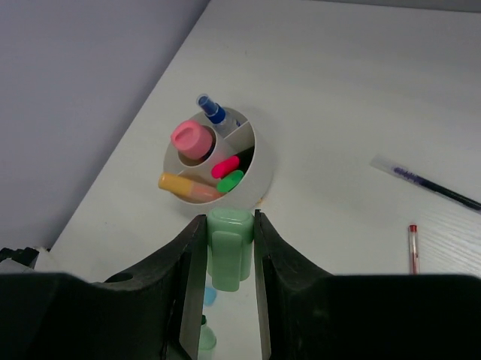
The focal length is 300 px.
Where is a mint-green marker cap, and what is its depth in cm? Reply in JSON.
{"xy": [229, 225], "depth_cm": 14.1}
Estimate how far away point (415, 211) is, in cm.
35.7
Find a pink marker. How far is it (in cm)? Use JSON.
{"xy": [191, 138], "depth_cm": 35.0}
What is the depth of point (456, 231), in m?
0.333
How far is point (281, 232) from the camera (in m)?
0.420
